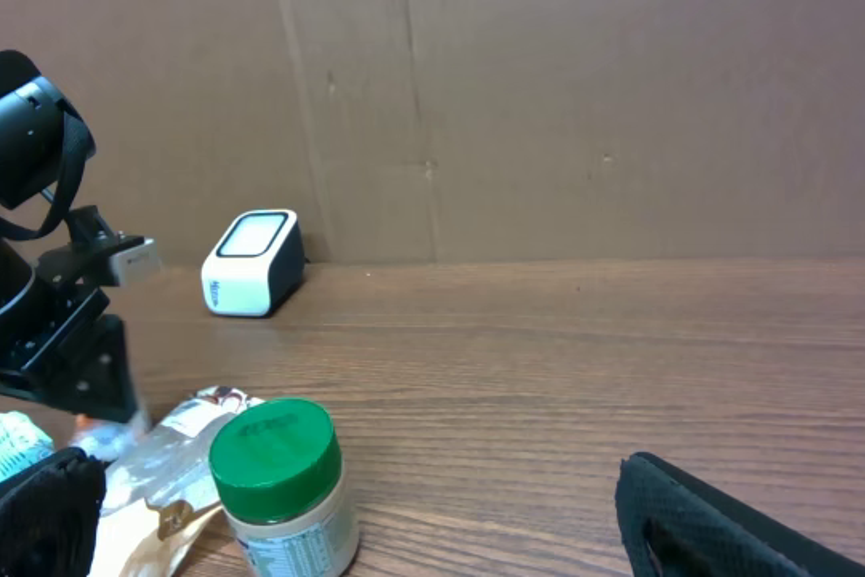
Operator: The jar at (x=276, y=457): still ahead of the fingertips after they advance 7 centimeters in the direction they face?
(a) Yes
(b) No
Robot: a
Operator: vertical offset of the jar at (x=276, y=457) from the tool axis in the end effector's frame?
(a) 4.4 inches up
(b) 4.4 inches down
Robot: b
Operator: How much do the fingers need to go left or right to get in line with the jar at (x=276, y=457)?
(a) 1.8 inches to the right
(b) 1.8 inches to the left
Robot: b
